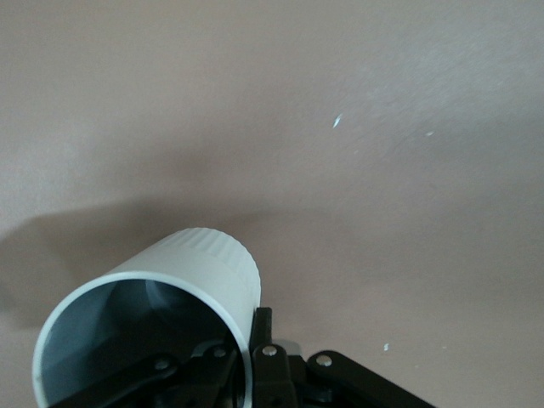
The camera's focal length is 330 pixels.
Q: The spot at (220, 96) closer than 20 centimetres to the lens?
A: Nope.
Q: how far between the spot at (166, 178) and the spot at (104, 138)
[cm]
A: 5.6 centimetres.
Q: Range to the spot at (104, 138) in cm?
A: 25.2 centimetres.
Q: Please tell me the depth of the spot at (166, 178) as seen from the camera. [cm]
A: 25.8 centimetres.
